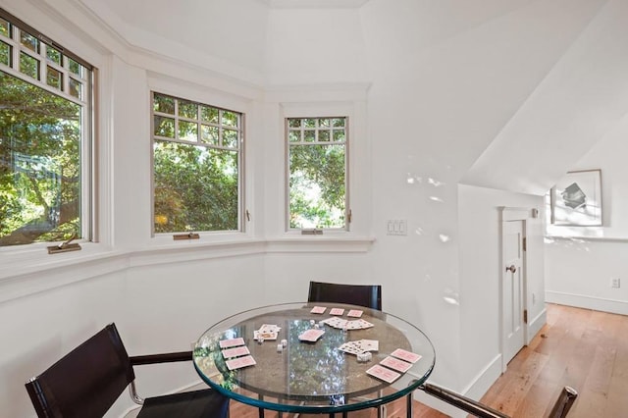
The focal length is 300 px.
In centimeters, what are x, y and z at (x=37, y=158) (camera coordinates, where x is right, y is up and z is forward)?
(-129, 24, 142)

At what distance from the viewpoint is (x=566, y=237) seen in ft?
13.8

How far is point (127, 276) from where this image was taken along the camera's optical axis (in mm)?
1846

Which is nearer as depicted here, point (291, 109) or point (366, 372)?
point (366, 372)

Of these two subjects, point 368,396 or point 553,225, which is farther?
point 553,225

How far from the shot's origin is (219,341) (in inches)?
54.7

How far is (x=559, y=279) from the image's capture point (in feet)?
14.1

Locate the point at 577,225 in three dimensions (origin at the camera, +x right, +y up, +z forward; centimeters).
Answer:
(364, -22, 420)

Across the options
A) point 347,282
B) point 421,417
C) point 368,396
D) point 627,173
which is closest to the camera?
point 368,396

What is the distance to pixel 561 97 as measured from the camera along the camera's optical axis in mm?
1905

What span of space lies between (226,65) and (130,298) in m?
1.75

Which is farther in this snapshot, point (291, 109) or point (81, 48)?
point (291, 109)

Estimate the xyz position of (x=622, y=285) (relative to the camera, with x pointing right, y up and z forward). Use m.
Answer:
(3.87, -0.95, 3.81)

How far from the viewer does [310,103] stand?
2549mm

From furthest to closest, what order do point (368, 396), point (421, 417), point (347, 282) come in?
1. point (347, 282)
2. point (421, 417)
3. point (368, 396)

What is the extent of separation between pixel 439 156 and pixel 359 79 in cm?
93

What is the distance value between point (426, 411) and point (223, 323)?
59.1 inches

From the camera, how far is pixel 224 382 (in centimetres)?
107

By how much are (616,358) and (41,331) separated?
4.19 m

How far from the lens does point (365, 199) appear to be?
252 centimetres

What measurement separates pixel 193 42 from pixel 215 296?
1.81 m

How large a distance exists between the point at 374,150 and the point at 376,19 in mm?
940

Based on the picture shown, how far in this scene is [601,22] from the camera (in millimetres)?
1503
